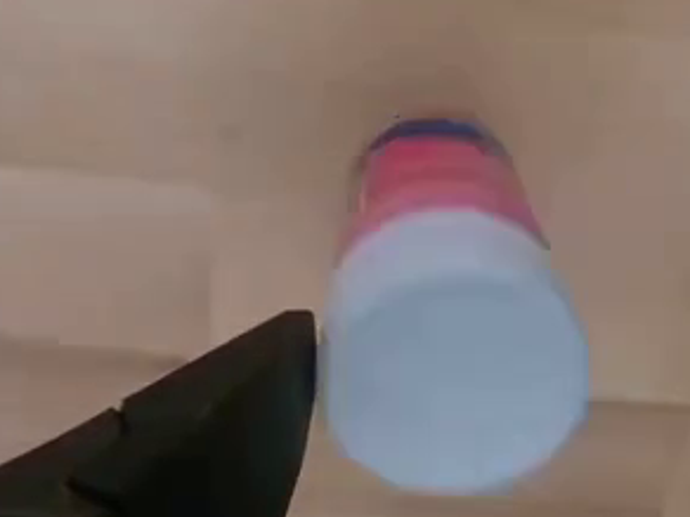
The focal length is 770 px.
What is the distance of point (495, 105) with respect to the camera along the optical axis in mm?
166

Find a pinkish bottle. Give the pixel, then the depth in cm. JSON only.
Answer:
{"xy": [447, 334], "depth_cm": 10.3}

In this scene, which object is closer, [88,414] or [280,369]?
[280,369]

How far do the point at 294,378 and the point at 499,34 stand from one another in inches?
3.77

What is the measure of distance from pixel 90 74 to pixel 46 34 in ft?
0.04

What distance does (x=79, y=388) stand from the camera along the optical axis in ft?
0.69

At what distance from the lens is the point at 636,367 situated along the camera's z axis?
0.628ft

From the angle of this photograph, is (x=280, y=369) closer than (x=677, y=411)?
Yes

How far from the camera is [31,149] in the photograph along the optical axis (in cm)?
18.2

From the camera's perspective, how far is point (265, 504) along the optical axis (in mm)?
91

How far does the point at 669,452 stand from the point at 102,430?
6.79 inches

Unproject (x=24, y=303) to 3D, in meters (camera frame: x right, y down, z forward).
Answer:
(-0.075, 0.010, 0.199)

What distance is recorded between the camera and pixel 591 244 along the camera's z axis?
0.584ft

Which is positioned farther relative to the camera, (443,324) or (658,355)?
(658,355)

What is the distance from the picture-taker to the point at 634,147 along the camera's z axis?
0.17 metres

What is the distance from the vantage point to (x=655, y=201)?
0.17 meters

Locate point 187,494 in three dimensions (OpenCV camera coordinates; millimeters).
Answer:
(-13, 21, 73)
